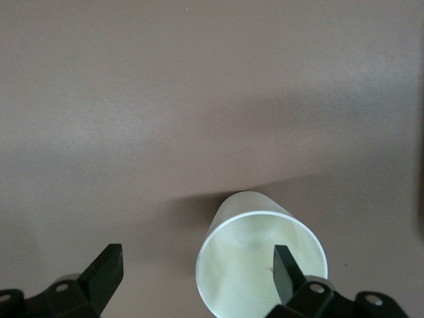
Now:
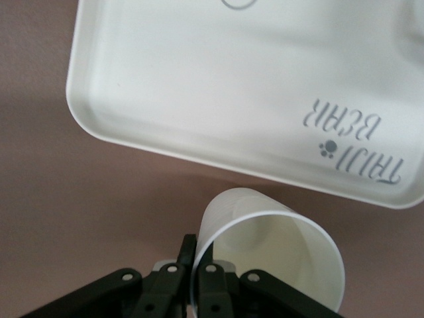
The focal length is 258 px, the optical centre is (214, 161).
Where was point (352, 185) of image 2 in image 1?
out of view
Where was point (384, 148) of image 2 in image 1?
out of view
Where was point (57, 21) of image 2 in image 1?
[404, 172]
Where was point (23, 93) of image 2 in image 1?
[382, 235]
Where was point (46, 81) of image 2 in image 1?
[399, 220]
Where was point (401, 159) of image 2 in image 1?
out of view
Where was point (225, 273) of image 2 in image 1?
on the gripper
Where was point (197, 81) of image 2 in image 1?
out of view
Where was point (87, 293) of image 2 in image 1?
on the gripper
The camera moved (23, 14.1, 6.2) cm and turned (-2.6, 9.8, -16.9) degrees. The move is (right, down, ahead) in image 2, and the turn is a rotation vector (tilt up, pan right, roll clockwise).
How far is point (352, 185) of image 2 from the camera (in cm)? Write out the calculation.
Same point in image 1: out of view, so can't triangulate
Depth by eye ~ 22.6 cm
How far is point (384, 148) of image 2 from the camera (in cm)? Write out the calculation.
Same point in image 1: out of view, so can't triangulate
Depth by eye ~ 22.1 cm
